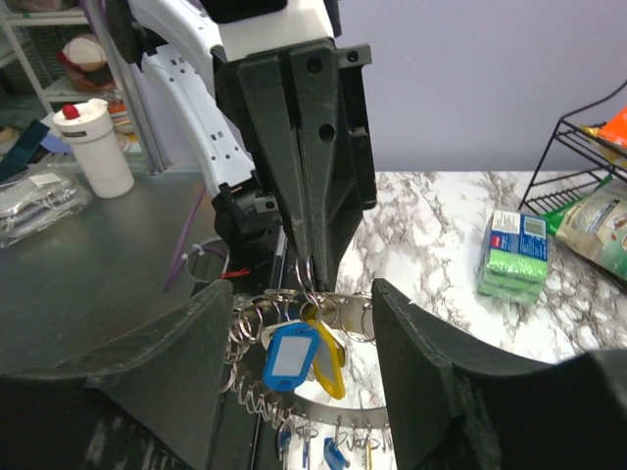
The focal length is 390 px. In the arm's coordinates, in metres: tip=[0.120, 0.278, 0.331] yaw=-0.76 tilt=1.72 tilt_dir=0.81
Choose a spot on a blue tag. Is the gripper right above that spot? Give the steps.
Blue tag: at (292, 348)
Where the gripper would land: (304, 354)
Offset right in the picture ≈ -0.006 m
Offset up in the picture ≈ 0.003 m
Picture right, in the arm's axes = (cos(yaw), sin(yaw)) = (cos(-0.76), sin(-0.76)) = (0.725, -0.689)
Picture up, in the arm's axes = (-sin(yaw), cos(yaw)) = (0.689, 0.725)
Move = offset right · picture right + offset up · picture up = -0.006 · (0.725, -0.689) + 0.003 · (0.689, 0.725) = (-0.002, 0.006) m
Goal = tip + move = (0.120, 0.278) + (-0.002, 0.006) = (0.118, 0.284) m
Length of the move = √((-0.002)² + 0.006²) = 0.006 m
Lined up (within 0.02 m)? 0.006 < 0.02, so yes
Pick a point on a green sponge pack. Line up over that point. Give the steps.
Green sponge pack: at (514, 258)
Where the gripper would land: (304, 354)
Offset right in the picture ≈ 0.266 m
Offset up in the picture ≈ 0.257 m
Picture right, in the arm's axes = (cos(yaw), sin(yaw)) = (cos(-0.76), sin(-0.76)) = (0.725, -0.689)
Picture up, in the arm's axes = (-sin(yaw), cos(yaw)) = (0.689, 0.725)
Move = offset right · picture right + offset up · picture up = 0.266 · (0.725, -0.689) + 0.257 · (0.689, 0.725) = (0.370, 0.003) m
Goal = tip + move = (0.120, 0.278) + (0.370, 0.003) = (0.490, 0.281) m
Length of the move = √(0.370² + 0.003²) = 0.370 m
Lined up before moving (within 0.02 m)? 0.370 ≥ 0.02, so no
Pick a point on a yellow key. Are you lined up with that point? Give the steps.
Yellow key: at (327, 369)
Where the gripper would land: (304, 354)
Offset right in the picture ≈ 0.011 m
Offset up in the picture ≈ 0.003 m
Picture right, in the arm's axes = (cos(yaw), sin(yaw)) = (cos(-0.76), sin(-0.76)) = (0.725, -0.689)
Picture up, in the arm's axes = (-sin(yaw), cos(yaw)) = (0.689, 0.725)
Move = offset right · picture right + offset up · picture up = 0.011 · (0.725, -0.689) + 0.003 · (0.689, 0.725) = (0.010, -0.005) m
Goal = tip + move = (0.120, 0.278) + (0.010, -0.005) = (0.130, 0.273) m
Length of the move = √(0.010² + (-0.005)²) = 0.011 m
Lined up (within 0.02 m)? 0.011 < 0.02, so yes
